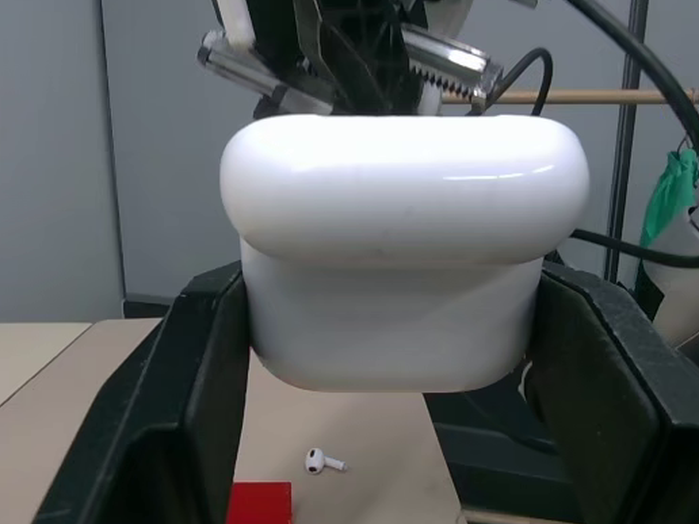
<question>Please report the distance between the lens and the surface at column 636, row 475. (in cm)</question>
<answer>6.3 cm.</answer>
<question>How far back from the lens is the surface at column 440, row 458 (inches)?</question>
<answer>15.8 in.</answer>
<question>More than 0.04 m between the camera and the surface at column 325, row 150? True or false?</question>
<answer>True.</answer>
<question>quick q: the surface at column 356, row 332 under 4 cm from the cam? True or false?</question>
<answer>False.</answer>
